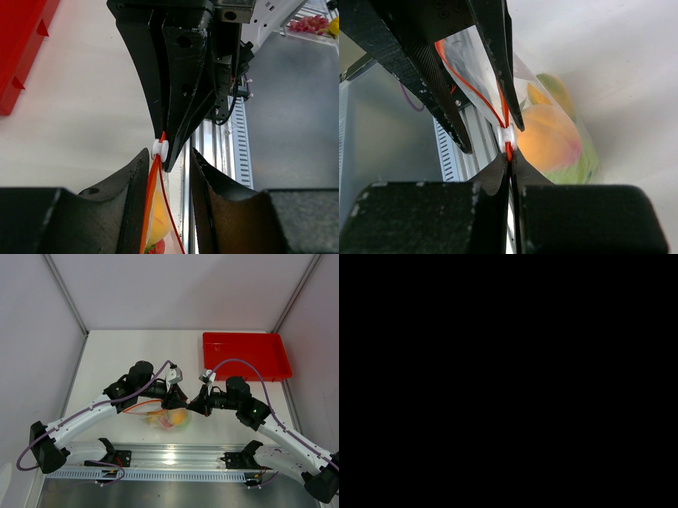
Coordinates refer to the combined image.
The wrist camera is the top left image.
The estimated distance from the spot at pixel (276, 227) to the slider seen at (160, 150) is 0.125 meters.
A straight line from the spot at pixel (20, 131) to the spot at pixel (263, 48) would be 0.659 meters long.
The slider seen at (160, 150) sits 0.158 meters from the camera.
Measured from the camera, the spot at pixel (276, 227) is 0.036 meters away.
